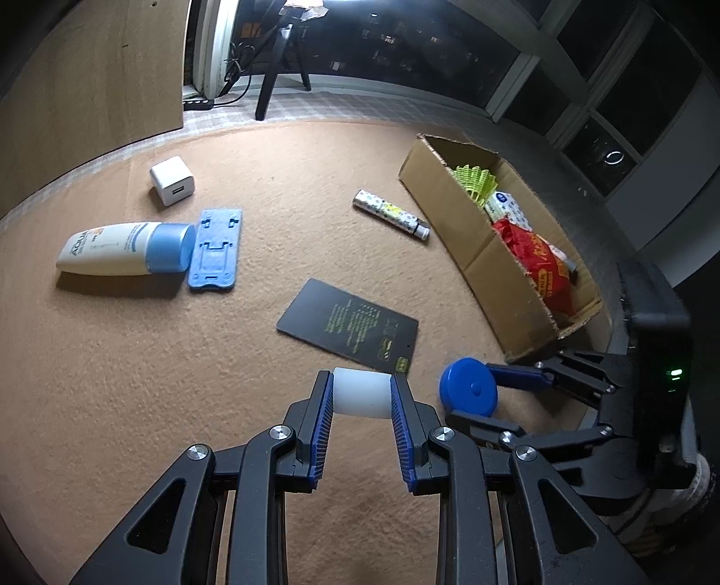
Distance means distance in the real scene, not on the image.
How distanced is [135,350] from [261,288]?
0.356 feet

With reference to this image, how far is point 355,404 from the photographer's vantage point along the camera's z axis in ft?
0.389

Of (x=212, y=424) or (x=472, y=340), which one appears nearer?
(x=212, y=424)

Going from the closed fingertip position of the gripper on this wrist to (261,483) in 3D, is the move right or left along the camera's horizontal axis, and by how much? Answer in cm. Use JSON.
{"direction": "left", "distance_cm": 2.4}

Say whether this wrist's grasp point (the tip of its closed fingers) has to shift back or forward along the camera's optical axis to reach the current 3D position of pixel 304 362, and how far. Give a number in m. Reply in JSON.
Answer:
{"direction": "forward", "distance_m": 0.052}

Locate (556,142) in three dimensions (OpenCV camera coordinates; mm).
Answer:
(1148, -947, 1083)

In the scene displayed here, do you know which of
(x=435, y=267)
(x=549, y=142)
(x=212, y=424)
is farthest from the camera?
(x=549, y=142)

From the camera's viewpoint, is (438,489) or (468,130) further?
(468,130)

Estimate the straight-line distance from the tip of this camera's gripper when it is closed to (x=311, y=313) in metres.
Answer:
0.083

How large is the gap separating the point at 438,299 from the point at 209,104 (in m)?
0.455

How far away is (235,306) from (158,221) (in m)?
0.125

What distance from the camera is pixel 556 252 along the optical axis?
0.898 feet

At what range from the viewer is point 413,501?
0.504 feet

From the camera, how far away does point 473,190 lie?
0.917ft

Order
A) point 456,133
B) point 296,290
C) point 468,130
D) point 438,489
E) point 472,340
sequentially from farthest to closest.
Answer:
1. point 468,130
2. point 456,133
3. point 472,340
4. point 296,290
5. point 438,489

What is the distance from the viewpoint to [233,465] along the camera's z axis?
2.63 inches

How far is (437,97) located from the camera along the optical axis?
0.619 m

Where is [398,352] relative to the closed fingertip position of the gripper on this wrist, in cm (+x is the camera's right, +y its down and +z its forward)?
(2.9, 0.0, 7.5)

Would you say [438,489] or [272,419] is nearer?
[438,489]

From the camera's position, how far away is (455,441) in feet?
0.243

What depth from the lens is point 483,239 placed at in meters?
0.231

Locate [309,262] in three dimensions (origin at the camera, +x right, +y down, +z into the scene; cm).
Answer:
(-4.1, -3.6, 22.3)

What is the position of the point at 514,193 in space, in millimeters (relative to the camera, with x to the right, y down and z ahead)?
(230, -166, 339)

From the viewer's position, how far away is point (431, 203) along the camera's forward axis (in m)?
0.283

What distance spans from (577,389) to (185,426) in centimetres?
25.1

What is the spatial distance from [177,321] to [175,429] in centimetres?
7.6

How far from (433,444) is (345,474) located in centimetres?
10.6
